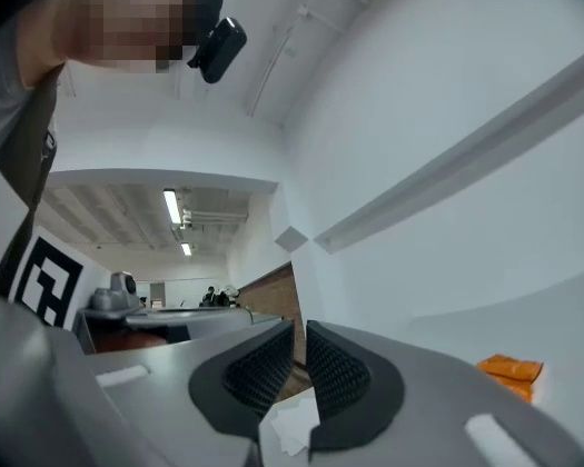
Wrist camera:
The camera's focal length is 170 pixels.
Question: Estimate the depth separation of the surface at <174, 264> relative to the surface at <196, 228>.
Answer: About 1.46 meters

Question: Estimate the depth separation of the surface at <227, 250> relative to the surface at <179, 153>.
Answer: About 4.77 meters

Question: The surface at <271, 113> and the surface at <333, 246>: which of them is farther from the lens?
Answer: The surface at <271, 113>

Question: Distance of the surface at <349, 267> from the lens?
Answer: About 1.28 meters

Question: Can you estimate how far the surface at <196, 228> is from the surface at <271, 113>?
Answer: About 3.04 meters

